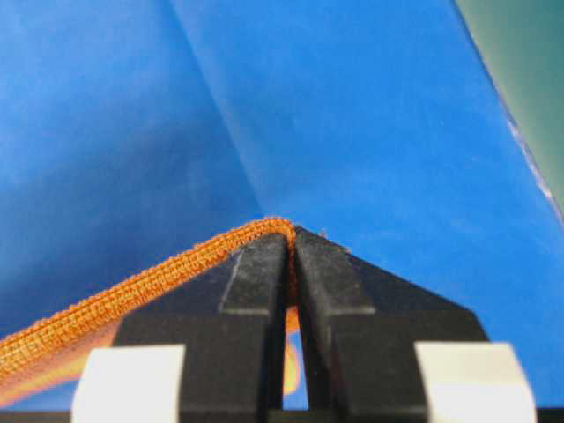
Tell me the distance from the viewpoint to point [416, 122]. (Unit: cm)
35.9 cm
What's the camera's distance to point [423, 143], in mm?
356 mm
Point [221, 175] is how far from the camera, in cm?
33.0 cm
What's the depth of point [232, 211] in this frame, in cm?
32.6 cm
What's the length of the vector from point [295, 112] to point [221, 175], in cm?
6.1 cm
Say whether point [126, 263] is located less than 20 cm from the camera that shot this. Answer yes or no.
no
